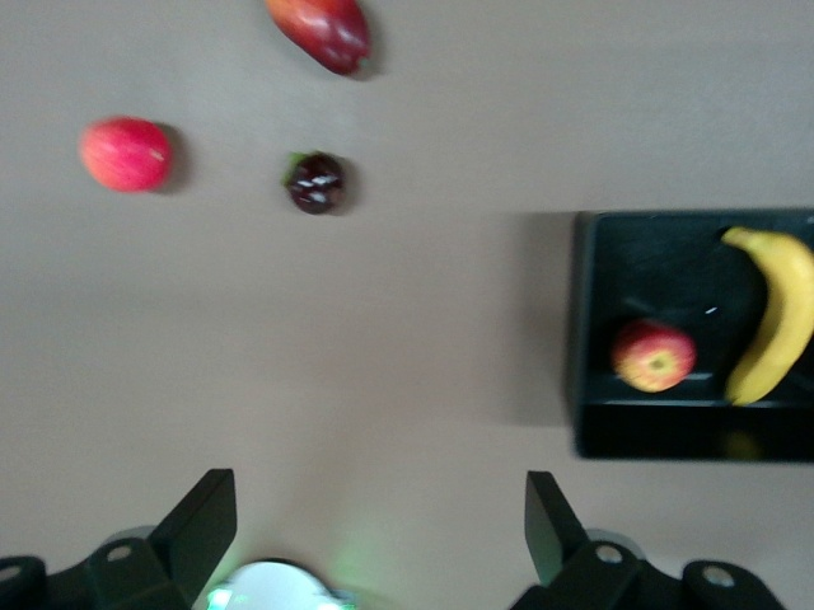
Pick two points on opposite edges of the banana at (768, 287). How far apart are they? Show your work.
True size: about 16.3 cm
Opposite edges: (767, 232), (771, 389)
Apparent size = sqrt((771 - 767)^2 + (389 - 232)^2) = 157 px
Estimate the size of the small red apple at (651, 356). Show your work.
True size: about 6.8 cm
Opposite edges: (640, 389), (664, 324)
Apparent size = sqrt((664 - 640)^2 + (389 - 324)^2) = 69 px
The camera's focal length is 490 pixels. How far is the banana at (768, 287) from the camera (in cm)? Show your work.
Distance = focal length * true size / apparent size = 490 * 16.3 / 157 = 50.9 cm
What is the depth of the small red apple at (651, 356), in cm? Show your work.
Distance = focal length * true size / apparent size = 490 * 6.8 / 69 = 48.3 cm
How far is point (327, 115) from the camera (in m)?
0.506
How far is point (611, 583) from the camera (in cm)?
9.5
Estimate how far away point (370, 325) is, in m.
0.568
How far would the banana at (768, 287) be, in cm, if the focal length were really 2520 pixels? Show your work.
Distance = focal length * true size / apparent size = 2520 * 16.3 / 157 = 261.6 cm
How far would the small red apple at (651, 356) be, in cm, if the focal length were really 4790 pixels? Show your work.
Distance = focal length * true size / apparent size = 4790 * 6.8 / 69 = 472.1 cm
